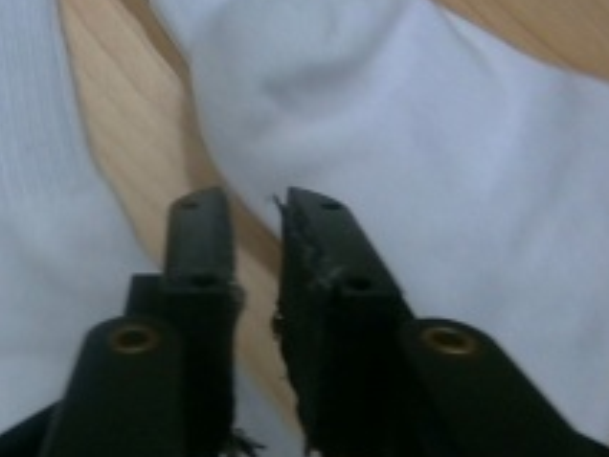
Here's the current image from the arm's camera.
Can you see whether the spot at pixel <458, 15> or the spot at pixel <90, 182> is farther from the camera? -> I think the spot at pixel <458, 15>.
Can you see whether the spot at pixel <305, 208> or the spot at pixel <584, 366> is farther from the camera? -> I think the spot at pixel <584, 366>.
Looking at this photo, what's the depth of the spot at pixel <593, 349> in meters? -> It's roughly 0.135 m from the lens.
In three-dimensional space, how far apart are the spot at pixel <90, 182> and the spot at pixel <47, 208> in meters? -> About 0.011 m.
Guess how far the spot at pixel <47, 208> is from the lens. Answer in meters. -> About 0.131 m.
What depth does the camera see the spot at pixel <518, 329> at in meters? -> The depth is 0.131 m.
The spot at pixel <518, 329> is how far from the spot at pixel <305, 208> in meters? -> approx 0.058 m
